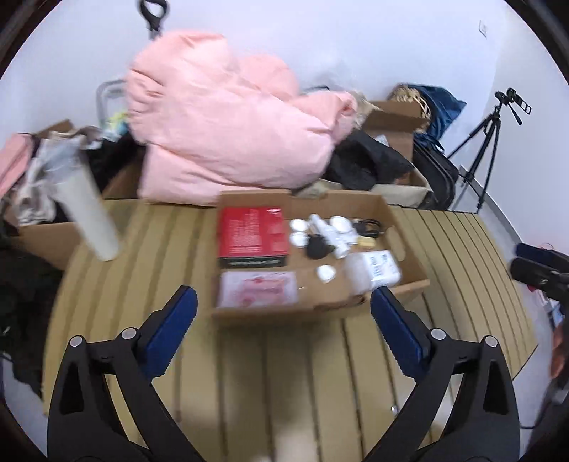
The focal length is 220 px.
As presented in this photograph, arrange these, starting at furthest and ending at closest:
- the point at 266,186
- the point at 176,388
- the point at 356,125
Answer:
the point at 356,125, the point at 266,186, the point at 176,388

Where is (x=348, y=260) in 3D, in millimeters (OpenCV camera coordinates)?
(107, 56, 340)

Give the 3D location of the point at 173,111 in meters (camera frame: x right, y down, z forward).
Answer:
(-0.191, -0.201, 0.310)

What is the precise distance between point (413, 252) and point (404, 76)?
2.768ft

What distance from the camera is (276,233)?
1.137ft

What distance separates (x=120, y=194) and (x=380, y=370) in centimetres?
64.4

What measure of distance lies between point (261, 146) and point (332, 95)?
233 mm

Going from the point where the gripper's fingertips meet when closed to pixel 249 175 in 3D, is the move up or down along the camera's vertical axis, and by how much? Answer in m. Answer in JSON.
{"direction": "up", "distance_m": 0.126}

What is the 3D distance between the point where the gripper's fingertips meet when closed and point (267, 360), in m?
0.183

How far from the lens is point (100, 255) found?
29.5 cm

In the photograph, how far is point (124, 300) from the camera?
0.882 ft

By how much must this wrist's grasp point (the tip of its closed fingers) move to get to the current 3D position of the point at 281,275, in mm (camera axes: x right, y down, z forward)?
(-1, 38, 188)

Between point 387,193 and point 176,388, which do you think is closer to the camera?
point 176,388

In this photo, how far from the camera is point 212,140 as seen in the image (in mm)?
335

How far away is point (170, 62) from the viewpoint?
13.73 inches

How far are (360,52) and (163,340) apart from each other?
966 mm

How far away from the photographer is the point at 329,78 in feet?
2.247

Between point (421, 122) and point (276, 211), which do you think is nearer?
point (276, 211)

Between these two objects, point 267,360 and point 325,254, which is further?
point 325,254

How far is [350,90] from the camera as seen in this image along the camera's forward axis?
0.688 meters

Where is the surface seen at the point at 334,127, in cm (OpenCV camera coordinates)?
(11.5, -21.9, 43.9)

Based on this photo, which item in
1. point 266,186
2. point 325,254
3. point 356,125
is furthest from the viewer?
point 356,125

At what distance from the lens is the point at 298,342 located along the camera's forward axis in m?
0.268

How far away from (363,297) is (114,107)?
108.7 cm

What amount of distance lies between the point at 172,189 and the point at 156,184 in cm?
3.7

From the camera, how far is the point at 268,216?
1.212 ft

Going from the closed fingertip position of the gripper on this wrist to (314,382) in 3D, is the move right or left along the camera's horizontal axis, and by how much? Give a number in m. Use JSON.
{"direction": "right", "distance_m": 0.042}
